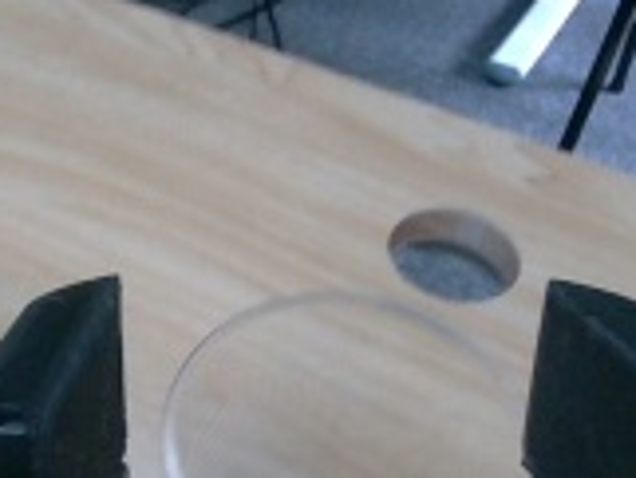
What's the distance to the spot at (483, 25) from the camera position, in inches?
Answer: 65.6 in
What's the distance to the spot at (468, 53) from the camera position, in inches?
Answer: 62.8 in
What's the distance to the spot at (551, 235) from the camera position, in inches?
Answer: 13.6 in
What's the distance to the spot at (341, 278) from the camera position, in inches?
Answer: 12.4 in
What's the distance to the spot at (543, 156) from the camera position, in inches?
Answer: 15.0 in
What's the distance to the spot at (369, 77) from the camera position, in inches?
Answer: 59.6 in
